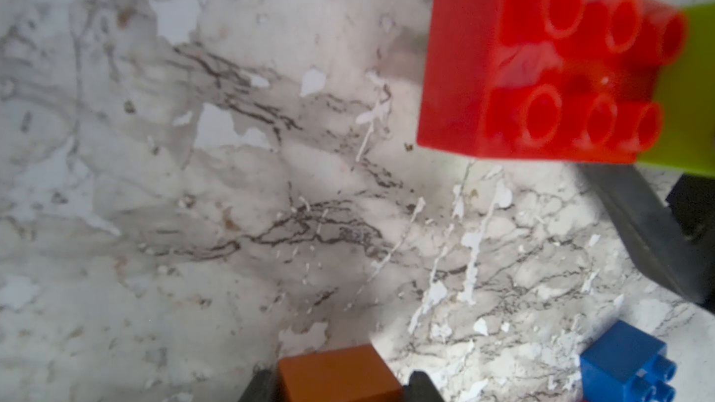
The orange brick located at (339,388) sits 0.9 cm from the gripper's fingertips.
